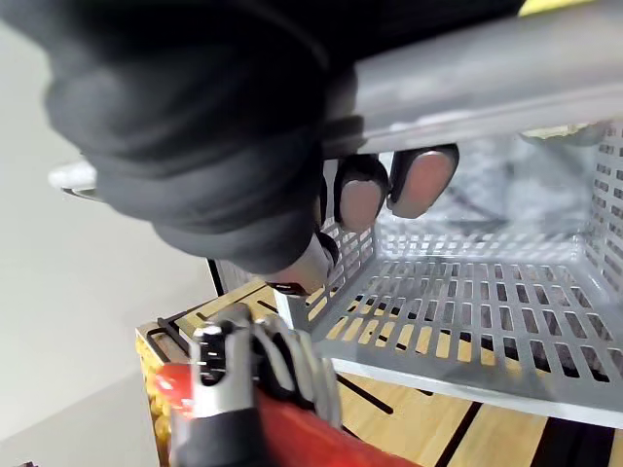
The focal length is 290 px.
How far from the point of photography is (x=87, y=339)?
115.5cm

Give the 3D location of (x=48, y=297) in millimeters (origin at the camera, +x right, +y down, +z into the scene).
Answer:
(-921, 190, 1051)

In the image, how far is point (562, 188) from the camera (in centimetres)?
30.1

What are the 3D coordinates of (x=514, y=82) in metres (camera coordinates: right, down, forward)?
(0.036, -0.028, 0.049)

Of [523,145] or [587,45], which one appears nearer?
[587,45]

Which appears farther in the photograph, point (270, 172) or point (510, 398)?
point (510, 398)

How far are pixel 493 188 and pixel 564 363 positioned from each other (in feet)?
0.64

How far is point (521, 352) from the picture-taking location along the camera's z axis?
0.23m

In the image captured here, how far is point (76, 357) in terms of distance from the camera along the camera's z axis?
1.13m

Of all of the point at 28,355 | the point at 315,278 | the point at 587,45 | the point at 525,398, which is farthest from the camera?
the point at 28,355

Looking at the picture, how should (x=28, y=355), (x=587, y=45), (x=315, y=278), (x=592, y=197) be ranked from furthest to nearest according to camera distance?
(x=28, y=355), (x=592, y=197), (x=315, y=278), (x=587, y=45)

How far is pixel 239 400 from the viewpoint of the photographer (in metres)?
0.10

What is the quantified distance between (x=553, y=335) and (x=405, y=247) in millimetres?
184

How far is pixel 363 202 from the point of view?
0.10 m

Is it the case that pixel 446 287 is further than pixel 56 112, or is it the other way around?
pixel 446 287

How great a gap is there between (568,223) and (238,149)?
15.48 inches

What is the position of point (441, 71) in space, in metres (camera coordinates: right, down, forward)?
(0.025, -0.031, 0.053)

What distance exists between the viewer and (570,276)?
0.942ft

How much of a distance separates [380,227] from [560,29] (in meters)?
0.36

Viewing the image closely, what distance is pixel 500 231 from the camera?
344 mm

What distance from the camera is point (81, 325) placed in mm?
1136

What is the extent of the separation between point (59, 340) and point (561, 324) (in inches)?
56.56

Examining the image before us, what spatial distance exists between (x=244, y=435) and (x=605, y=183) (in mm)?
360
